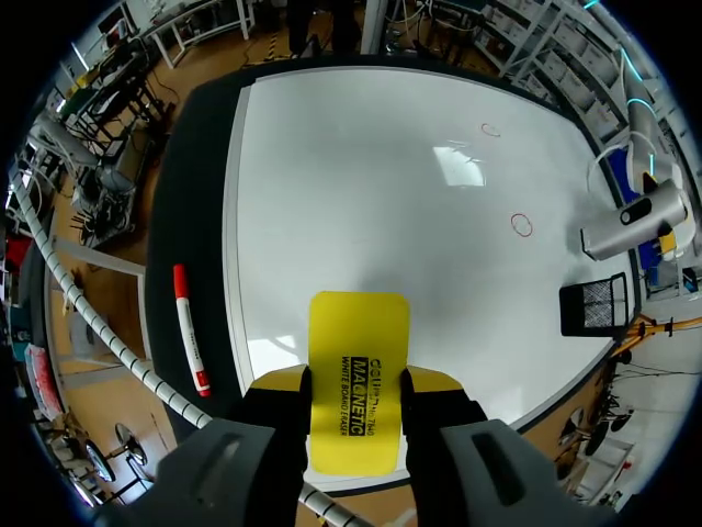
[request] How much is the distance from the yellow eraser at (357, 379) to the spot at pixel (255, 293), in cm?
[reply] roughly 14.6 centimetres
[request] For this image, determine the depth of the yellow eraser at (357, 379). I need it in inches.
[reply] Approximately 4.0 inches.
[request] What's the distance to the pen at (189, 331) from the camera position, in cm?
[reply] Roughly 18.9 centimetres.
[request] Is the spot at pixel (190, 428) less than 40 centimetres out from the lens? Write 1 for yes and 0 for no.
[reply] 1
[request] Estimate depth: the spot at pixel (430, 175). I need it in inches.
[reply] 9.6 inches or so.
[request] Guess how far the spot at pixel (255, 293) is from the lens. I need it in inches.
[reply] Depth: 8.1 inches.
